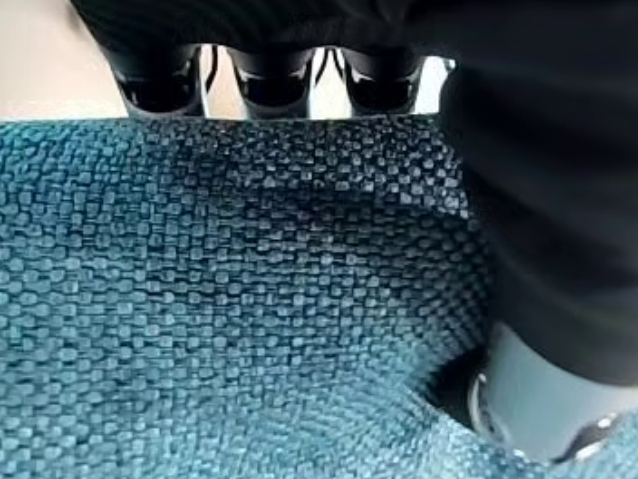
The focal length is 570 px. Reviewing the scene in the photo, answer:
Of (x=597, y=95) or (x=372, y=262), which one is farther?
(x=372, y=262)

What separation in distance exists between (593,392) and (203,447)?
6.6cm

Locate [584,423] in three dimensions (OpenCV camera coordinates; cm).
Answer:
(4.2, 2.9, 8.4)

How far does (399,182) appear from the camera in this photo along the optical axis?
0.102m

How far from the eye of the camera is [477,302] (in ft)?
0.331

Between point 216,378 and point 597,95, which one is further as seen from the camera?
point 216,378

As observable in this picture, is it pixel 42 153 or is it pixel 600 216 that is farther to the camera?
pixel 42 153

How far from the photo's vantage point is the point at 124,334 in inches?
3.86

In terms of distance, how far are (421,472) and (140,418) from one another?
0.053 meters

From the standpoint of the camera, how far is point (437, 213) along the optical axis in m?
0.102

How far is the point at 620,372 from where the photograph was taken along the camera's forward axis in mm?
72

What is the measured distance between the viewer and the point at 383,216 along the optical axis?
0.102 m

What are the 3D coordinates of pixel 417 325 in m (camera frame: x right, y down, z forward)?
(0.018, 0.016, 0.101)

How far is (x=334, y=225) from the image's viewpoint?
0.101m

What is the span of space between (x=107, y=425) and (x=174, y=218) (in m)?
0.037

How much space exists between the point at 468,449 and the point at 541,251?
0.060m

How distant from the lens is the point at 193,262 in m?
0.099

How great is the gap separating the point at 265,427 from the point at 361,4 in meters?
0.069

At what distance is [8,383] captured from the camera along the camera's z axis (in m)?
0.097

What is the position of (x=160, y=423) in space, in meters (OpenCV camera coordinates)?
(-0.028, 0.032, 0.098)

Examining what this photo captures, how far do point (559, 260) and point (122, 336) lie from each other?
71mm
